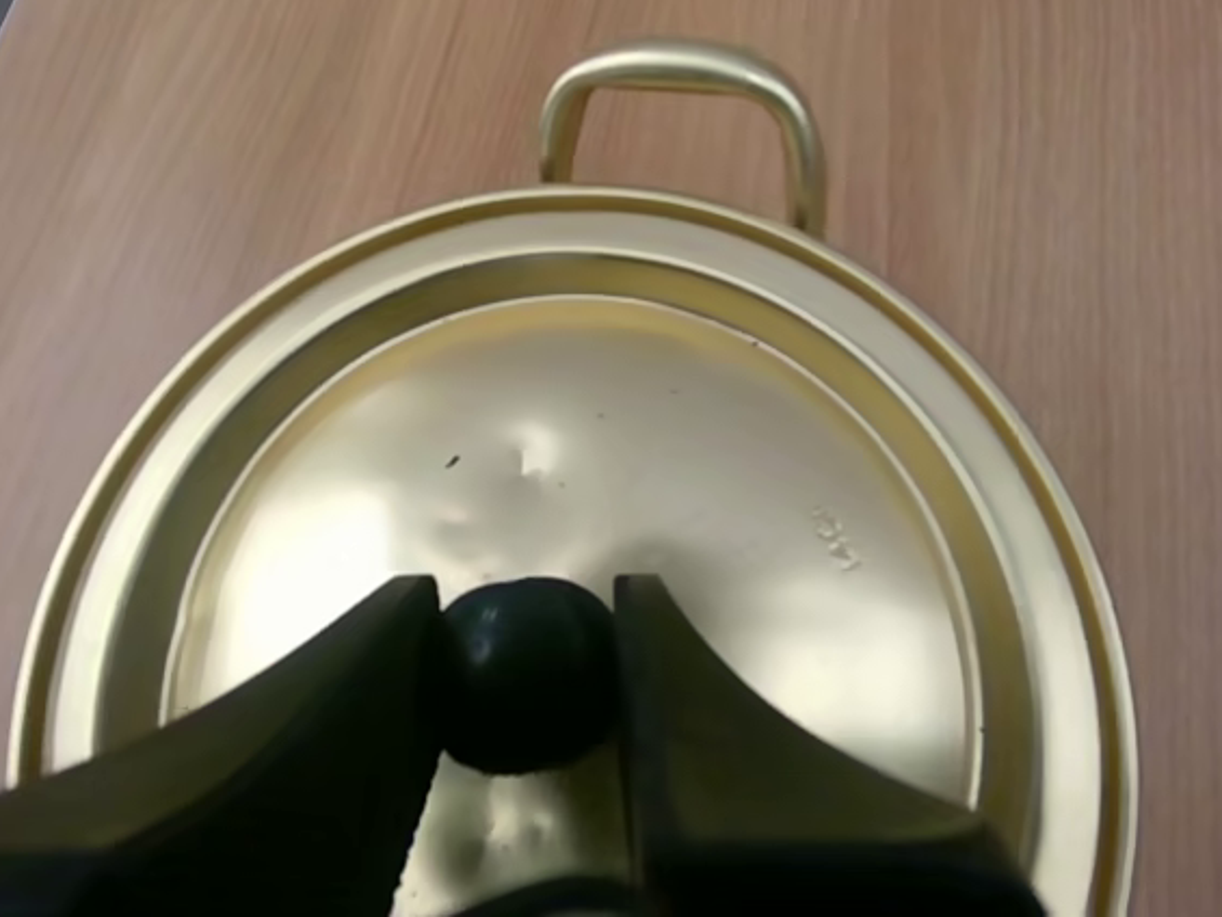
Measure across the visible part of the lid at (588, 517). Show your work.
Actual size ~ 15.8 cm
Edges: (110, 456), (1101, 584)
Size in pixels = sqrt((1101 - 110)**2 + (584 - 456)**2) = 999 px
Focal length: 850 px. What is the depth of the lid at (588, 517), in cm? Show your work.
Distance = focal length * actual size / size in pixels = 850 * 15.8 / 999 = 13.4 cm
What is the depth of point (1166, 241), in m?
0.211
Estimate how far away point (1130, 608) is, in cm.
18.8
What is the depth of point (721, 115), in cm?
23.9
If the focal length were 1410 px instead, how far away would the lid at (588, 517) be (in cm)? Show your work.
Distance = focal length * actual size / size in pixels = 1410 * 15.8 / 999 = 22.3 cm
